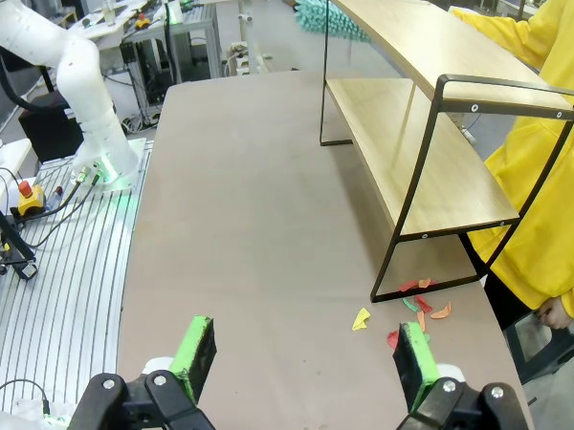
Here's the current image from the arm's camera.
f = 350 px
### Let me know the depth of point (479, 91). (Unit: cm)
The depth is 23.6 cm.

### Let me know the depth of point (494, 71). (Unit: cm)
The depth is 28.2 cm.

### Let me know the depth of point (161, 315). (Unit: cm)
The depth is 52.5 cm.

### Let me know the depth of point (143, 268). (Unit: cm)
The depth is 59.5 cm.

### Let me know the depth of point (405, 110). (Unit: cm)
The depth is 52.4 cm.

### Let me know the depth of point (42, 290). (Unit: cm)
The depth is 68.7 cm.

